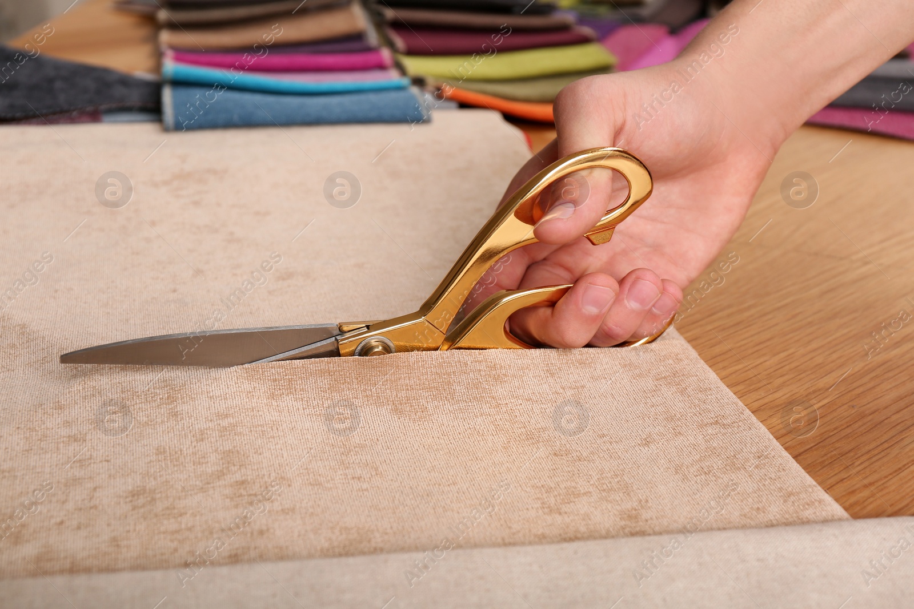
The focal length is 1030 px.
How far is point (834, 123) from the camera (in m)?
0.609
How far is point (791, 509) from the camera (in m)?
0.359
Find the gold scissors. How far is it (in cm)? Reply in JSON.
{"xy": [426, 317], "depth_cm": 39.6}
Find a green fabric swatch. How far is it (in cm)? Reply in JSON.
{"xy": [510, 64], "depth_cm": 65.0}
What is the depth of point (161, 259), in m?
0.445
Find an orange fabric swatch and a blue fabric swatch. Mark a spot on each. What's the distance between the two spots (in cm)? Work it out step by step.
Orange fabric swatch: at (502, 104), depth: about 61.0 cm
Blue fabric swatch: at (284, 107), depth: about 57.4 cm
Offset across the image: about 12.3 cm
Depth offset = 61.0 - 57.4 = 3.6 cm
Straight-line distance = sqrt(offset across the image^2 + depth offset^2) = sqrt(12.3^2 + 3.6^2) = 12.8 cm
